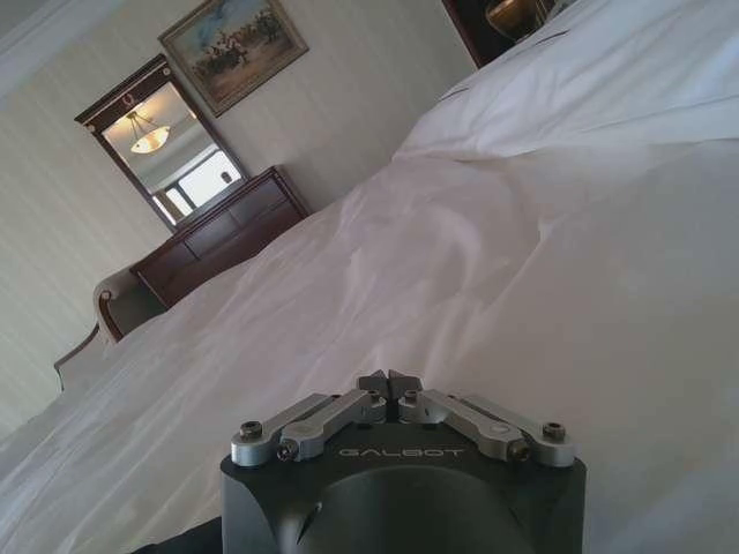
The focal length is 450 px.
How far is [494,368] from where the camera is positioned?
0.671 feet

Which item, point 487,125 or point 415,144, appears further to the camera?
point 415,144

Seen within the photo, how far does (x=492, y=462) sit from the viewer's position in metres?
0.120

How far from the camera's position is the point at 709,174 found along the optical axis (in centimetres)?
24.9

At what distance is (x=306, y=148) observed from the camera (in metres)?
3.160

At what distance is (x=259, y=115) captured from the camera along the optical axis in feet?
10.104

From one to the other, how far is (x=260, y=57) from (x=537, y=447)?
3.331 metres

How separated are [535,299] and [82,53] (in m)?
3.584

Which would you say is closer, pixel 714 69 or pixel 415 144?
pixel 714 69

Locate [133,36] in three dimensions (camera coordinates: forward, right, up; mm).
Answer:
(2882, -1492, 1578)

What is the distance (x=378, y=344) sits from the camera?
1.062 feet

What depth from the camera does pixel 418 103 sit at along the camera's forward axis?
3.139m

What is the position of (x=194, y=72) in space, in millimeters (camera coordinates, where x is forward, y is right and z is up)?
(2969, -1127, 1383)

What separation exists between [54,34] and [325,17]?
170.8 cm

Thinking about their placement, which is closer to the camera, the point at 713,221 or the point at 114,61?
the point at 713,221

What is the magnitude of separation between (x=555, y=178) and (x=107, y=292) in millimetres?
2751

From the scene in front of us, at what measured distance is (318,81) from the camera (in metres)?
3.055

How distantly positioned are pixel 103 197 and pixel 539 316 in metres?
3.514

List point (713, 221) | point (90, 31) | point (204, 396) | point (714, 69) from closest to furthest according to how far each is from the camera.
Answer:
point (713, 221)
point (714, 69)
point (204, 396)
point (90, 31)

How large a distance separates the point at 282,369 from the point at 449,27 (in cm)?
324.4

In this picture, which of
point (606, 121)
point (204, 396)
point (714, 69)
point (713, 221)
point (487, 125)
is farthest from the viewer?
point (487, 125)

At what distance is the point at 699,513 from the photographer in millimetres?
118

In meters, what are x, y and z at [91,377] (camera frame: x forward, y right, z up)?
(1.088, -0.663, -0.236)
